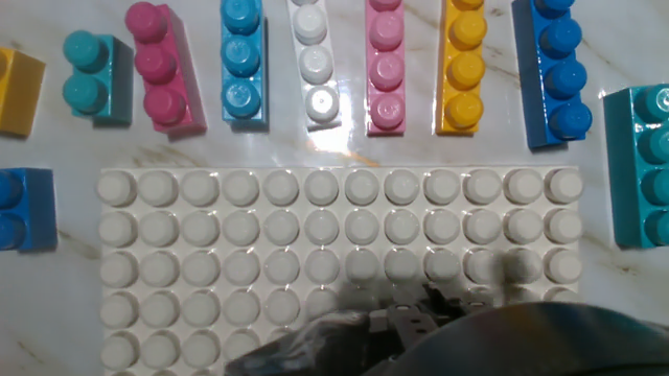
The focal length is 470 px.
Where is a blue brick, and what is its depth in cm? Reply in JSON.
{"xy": [554, 76], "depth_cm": 35.6}
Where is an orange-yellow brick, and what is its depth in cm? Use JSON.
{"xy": [22, 69], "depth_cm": 37.6}
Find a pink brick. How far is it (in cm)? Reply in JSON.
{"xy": [163, 64], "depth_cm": 35.0}
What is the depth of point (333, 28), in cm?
40.8
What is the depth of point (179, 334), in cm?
37.9
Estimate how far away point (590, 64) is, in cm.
41.0
